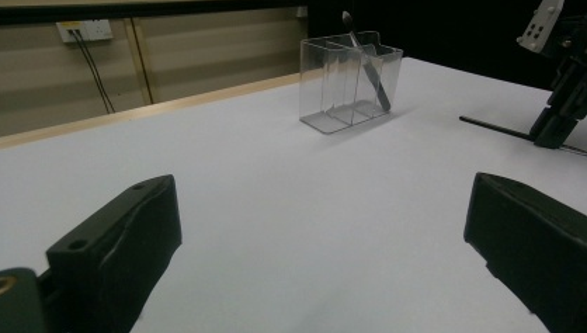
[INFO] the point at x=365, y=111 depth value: 39.7 cm
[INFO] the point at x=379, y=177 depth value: 30.0 cm
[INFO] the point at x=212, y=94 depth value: 52.3 cm
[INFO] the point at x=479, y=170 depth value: 31.3 cm
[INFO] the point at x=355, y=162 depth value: 32.2 cm
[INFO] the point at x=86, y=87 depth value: 124.3 cm
